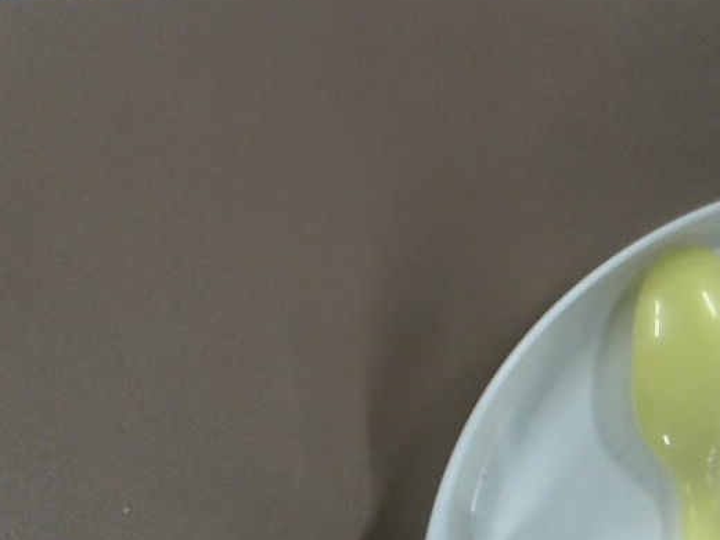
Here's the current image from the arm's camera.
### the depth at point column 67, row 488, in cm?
The depth is 16.2 cm.

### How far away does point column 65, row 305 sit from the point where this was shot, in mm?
Its depth is about 158 mm.

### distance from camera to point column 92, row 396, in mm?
It's 160 mm away.

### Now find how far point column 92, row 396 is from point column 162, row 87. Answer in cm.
Somewhere around 7.6 cm.

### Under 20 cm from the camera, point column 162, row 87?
yes

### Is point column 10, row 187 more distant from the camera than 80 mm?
yes

